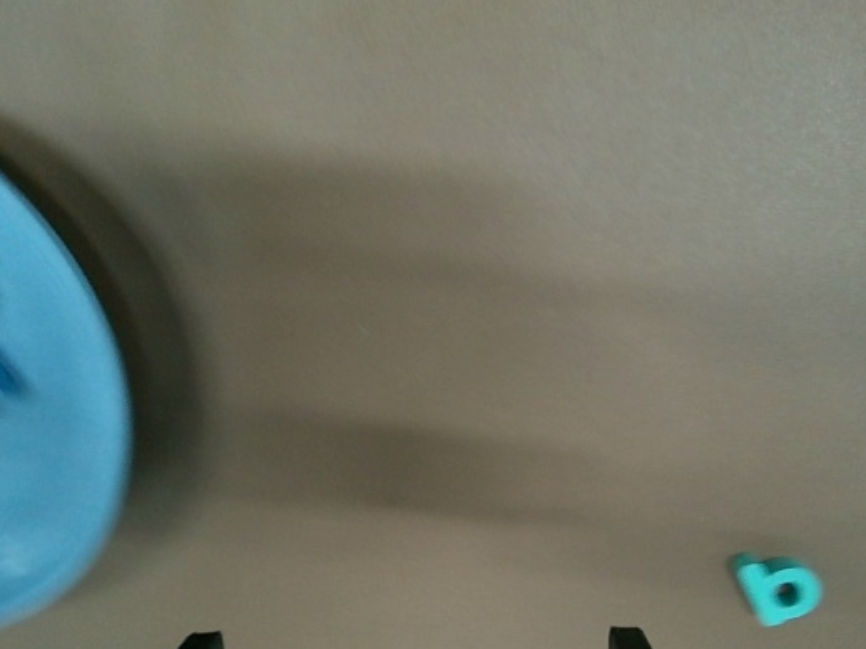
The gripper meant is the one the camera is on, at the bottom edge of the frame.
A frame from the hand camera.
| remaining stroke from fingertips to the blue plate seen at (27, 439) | 8 cm |
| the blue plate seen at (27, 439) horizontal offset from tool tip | Left by 15 cm |
